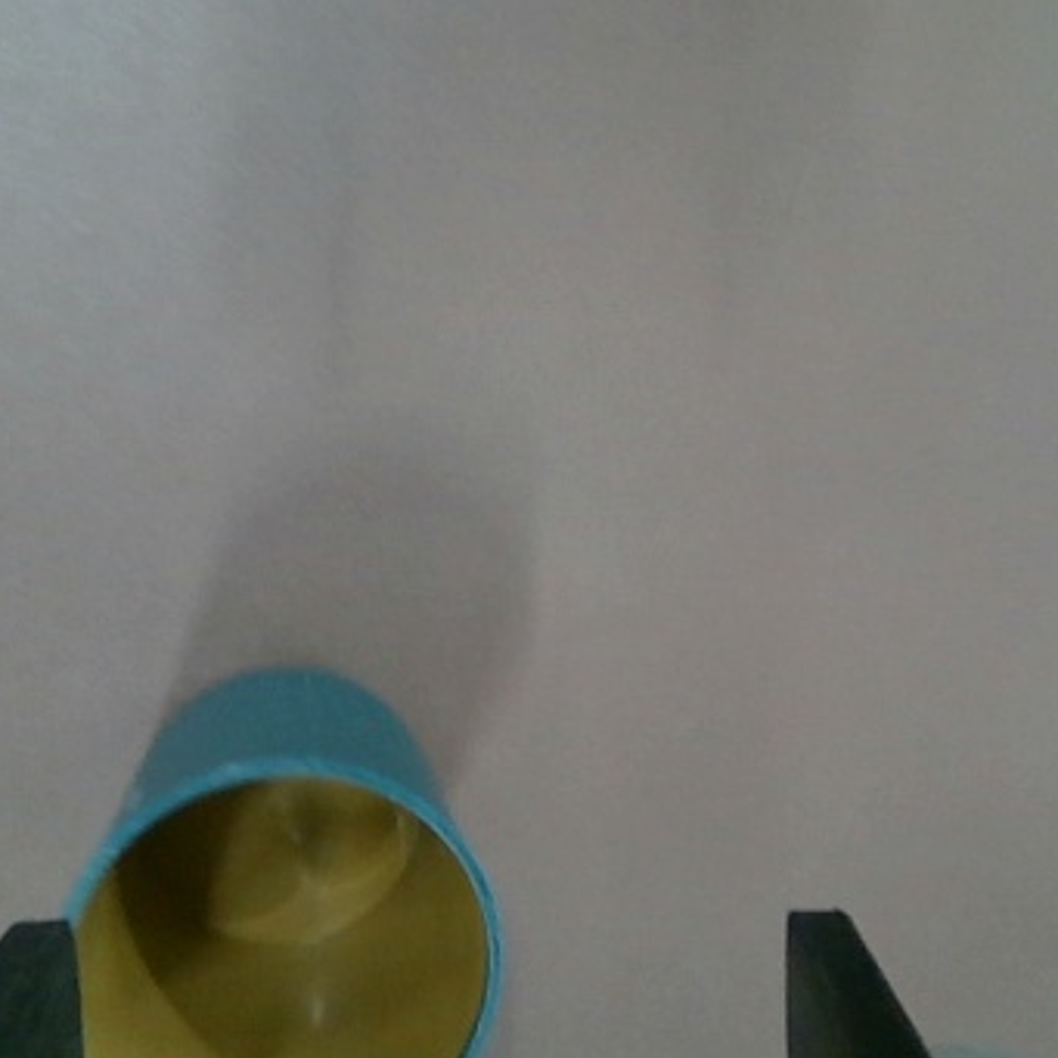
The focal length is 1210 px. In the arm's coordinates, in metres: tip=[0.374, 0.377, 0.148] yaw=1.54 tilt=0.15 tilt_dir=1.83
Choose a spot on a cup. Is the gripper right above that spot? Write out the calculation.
Cup: pixel (280, 904)
Going straight down, the gripper lands at: (386, 708)
Gap right in the image ≈ -0.027 m
Gap up in the image ≈ -0.047 m
Image right, in the arm's axes = (cos(yaw), sin(yaw)) = (cos(1.54), sin(1.54)) = (0.031, 1.000)
Image up, in the arm's axes = (-sin(yaw), cos(yaw)) = (-1.000, 0.031)
Move = gap right · image right + gap up · image up = -0.027 · (0.031, 1.000) + (-0.047) · (-1.000, 0.031) = (0.046, -0.028) m
Target = tip + move = (0.374, 0.377) + (0.046, -0.028) = (0.420, 0.349) m
Distance to move = √(0.046² + (-0.028)²) = 0.054 m
Lined up (within 0.02 m)? 0.054 ≥ 0.02, so no
